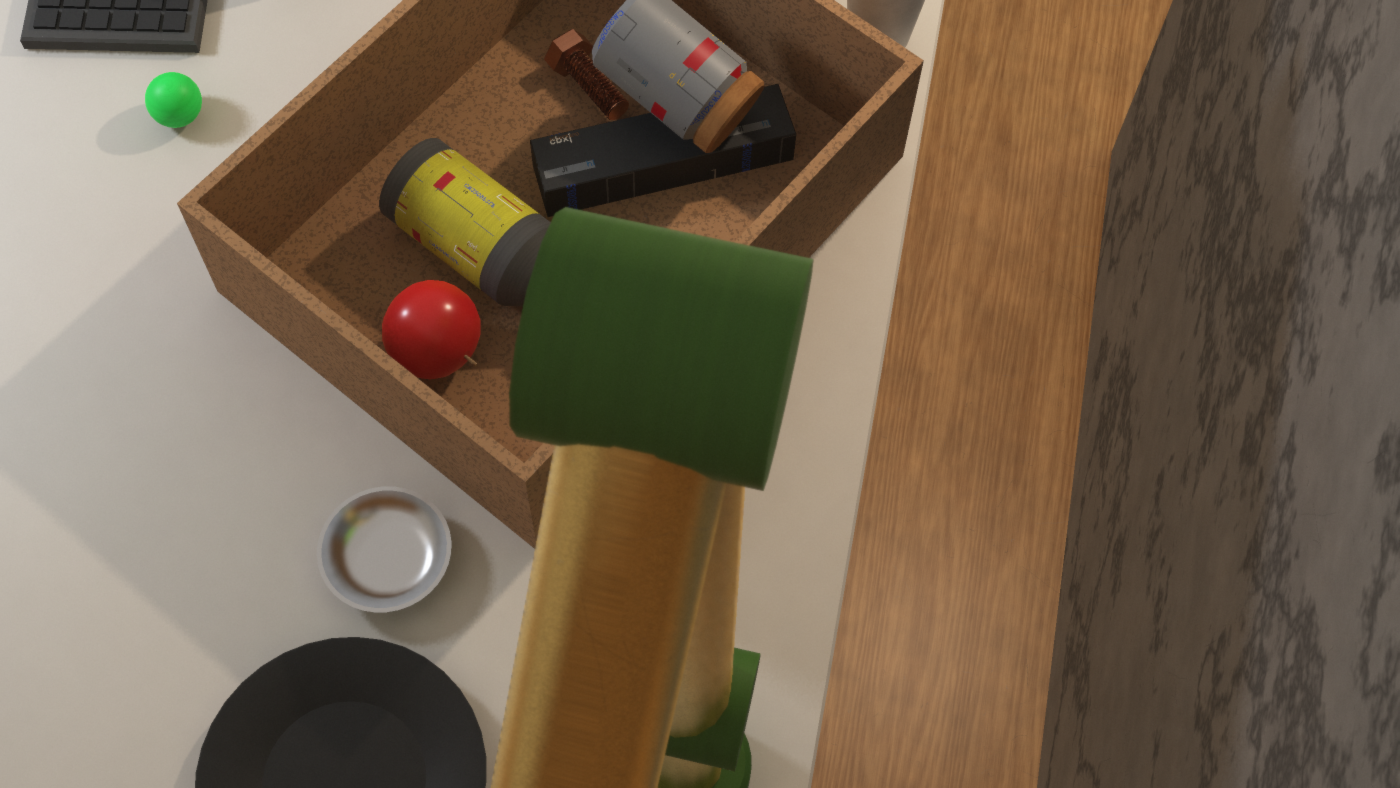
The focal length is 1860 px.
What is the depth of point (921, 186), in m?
2.44
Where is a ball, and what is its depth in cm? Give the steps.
Location: (173, 99)
Edge pixels: (145, 100), (201, 100)
Size in pixels = 201 - 145 = 56 px
True size ≈ 3.9 cm
Distance from the camera = focal length · true size / size in pixels = 1860 · 3.9 / 56 = 129.5 cm
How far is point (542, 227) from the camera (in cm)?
125.3
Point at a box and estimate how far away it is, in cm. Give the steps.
Location: (654, 156)
Edge pixels: (537, 178), (791, 120)
Size in pixels = √((791 - 537)² + (178 - 120)²) = 261 px
True size ≈ 18.6 cm
Distance from the camera = focal length · true size / size in pixels = 1860 · 18.6 / 261 = 132.6 cm
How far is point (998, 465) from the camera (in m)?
2.27
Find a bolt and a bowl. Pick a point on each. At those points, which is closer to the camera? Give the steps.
Bolt: at (581, 69), depth ≈ 135.3 cm
Bowl: at (384, 549), depth ≈ 121.7 cm
Comparison: 121.7 < 135.3
Closer to the camera: bowl
